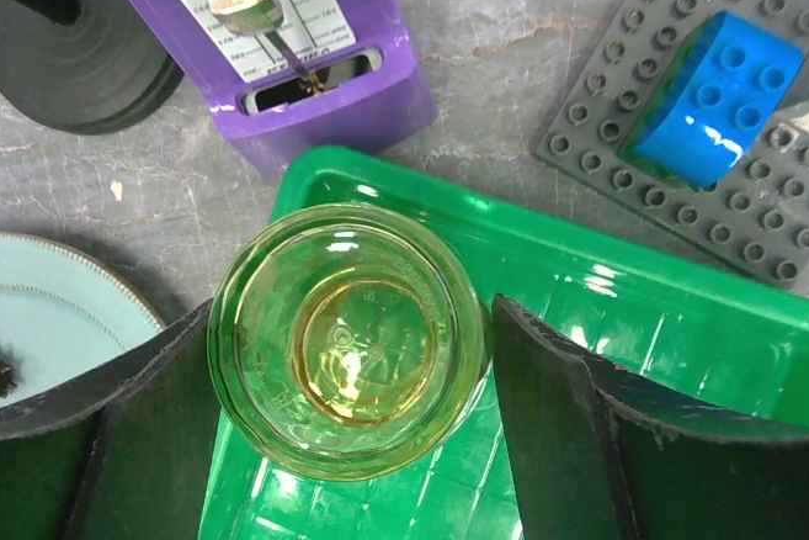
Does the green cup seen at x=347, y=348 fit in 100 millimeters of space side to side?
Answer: yes
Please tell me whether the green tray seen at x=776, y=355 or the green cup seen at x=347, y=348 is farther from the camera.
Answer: the green tray
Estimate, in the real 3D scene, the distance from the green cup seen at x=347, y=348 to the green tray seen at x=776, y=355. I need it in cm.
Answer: about 22.3 centimeters
